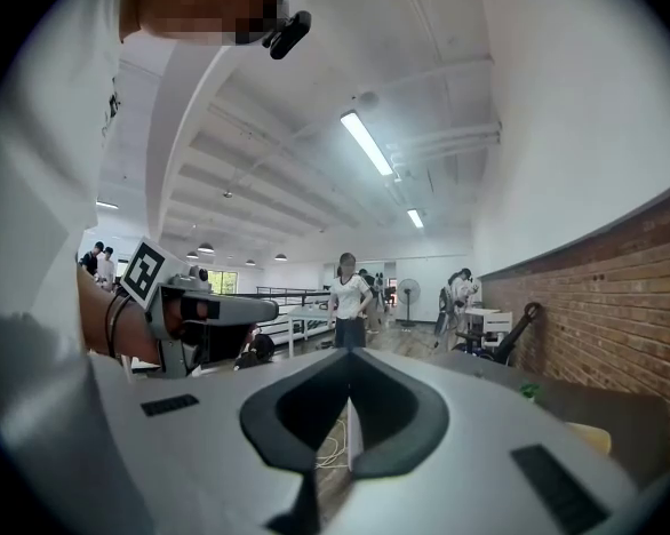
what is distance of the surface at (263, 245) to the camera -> approximately 6.150 meters
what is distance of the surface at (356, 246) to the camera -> approximately 6.104 meters
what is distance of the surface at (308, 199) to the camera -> approximately 4.187 meters
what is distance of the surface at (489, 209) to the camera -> approximately 2.129 meters
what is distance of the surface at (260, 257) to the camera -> approximately 6.012 meters
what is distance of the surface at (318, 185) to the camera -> approximately 3.780 meters
